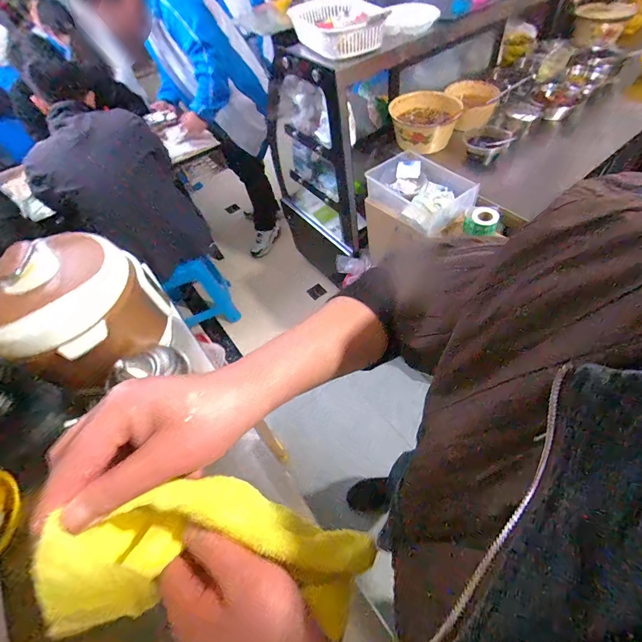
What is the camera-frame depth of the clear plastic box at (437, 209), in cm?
106.9
